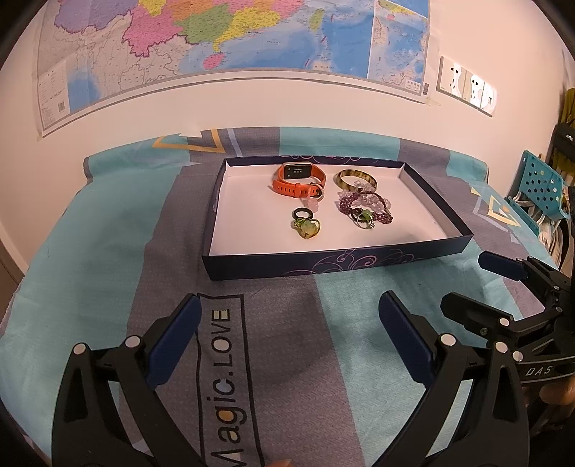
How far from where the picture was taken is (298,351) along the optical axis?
0.140 metres

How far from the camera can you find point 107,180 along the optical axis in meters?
0.309

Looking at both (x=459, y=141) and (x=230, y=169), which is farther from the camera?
(x=459, y=141)

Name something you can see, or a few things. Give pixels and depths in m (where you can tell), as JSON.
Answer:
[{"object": "dark blue tray", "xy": [323, 263], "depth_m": 0.182}, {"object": "teal perforated basket", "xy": [539, 186]}, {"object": "map", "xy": [233, 43]}, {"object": "purple bead bracelet", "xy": [364, 209]}, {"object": "green pendant", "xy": [308, 227], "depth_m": 0.222}, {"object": "orange watch", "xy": [298, 178]}]

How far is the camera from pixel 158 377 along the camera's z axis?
5.7cm

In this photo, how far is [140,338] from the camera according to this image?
63 mm

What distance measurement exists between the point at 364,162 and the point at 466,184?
0.284 metres

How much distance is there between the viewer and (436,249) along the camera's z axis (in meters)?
0.198

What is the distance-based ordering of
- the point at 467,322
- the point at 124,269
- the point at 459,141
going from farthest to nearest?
the point at 459,141, the point at 124,269, the point at 467,322

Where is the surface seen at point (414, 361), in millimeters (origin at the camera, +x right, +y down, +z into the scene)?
(50, 51, 66)

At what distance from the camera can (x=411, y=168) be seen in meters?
0.314

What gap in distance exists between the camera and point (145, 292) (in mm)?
160

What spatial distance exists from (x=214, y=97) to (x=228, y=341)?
0.369 metres

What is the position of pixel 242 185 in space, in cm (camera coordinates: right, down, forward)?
(-6.4, -6.3, 29.0)

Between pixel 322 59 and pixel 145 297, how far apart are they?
421mm

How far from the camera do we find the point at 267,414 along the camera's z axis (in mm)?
104

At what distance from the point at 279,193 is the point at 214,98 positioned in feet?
0.724
